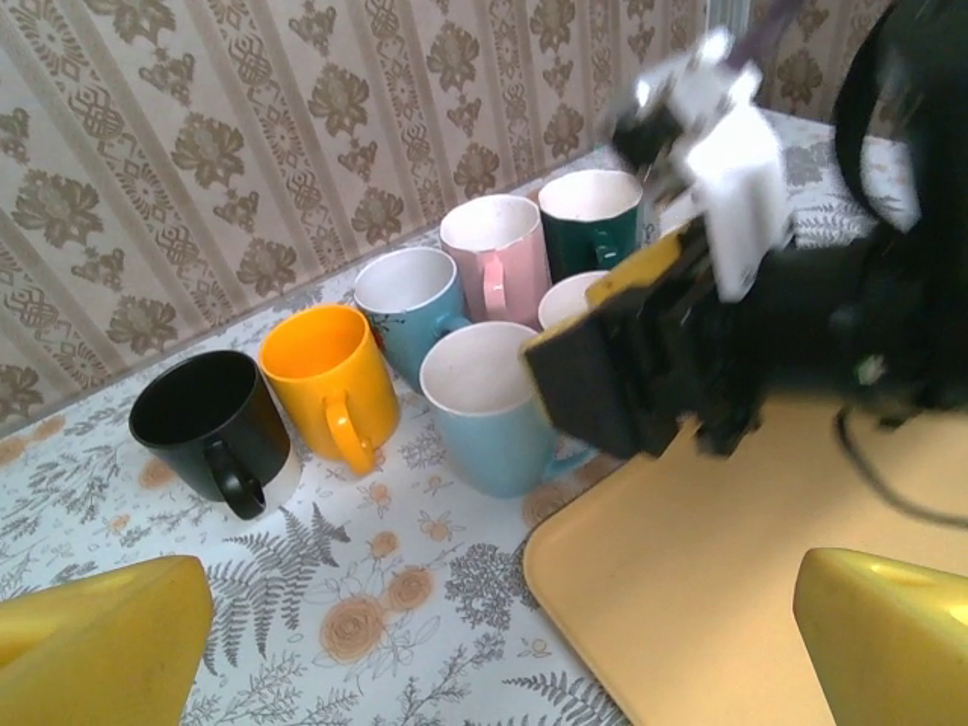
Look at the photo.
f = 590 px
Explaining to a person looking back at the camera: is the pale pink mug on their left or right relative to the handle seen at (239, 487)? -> Left.
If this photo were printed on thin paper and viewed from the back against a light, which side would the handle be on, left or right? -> Right.
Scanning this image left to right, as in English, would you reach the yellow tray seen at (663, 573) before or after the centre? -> After.
